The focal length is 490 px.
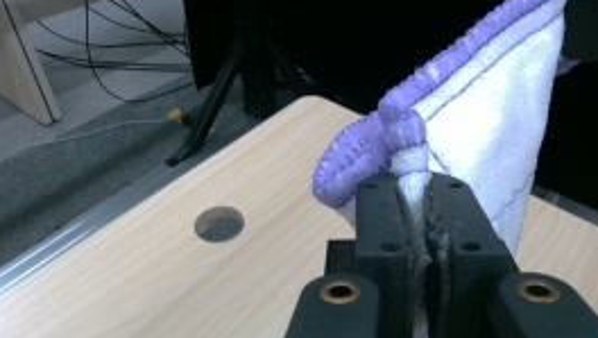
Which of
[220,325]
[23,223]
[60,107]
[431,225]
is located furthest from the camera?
[60,107]

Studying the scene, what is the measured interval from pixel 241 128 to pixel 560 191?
3.221 feet

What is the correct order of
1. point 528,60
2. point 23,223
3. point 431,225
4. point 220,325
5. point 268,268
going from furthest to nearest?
point 23,223 > point 268,268 > point 220,325 > point 528,60 > point 431,225

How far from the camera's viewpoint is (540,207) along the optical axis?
516 mm

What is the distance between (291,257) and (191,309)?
0.327 ft

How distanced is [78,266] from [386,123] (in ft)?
1.456

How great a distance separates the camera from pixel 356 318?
0.063 m

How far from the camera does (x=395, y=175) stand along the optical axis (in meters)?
0.100

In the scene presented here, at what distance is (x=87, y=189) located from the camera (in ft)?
4.866

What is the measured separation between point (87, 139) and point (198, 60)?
0.429 metres

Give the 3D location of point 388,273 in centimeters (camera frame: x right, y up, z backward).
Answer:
(1.4, -1.6, -7.4)

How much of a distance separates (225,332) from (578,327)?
39.5cm

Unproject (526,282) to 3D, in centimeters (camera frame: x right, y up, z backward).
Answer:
(3.2, -1.6, -6.6)

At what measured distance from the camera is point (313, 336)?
2.39 inches

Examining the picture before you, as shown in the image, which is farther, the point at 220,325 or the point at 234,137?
the point at 234,137

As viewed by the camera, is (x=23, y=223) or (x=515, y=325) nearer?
(x=515, y=325)

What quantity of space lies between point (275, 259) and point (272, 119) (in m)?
0.226

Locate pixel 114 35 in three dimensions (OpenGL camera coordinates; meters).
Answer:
(-0.732, 0.539, -2.114)

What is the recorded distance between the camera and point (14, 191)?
146.9 cm

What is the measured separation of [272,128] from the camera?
0.631m

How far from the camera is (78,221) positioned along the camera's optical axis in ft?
4.550

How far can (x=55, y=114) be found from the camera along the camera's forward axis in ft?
5.520

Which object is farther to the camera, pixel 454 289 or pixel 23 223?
pixel 23 223
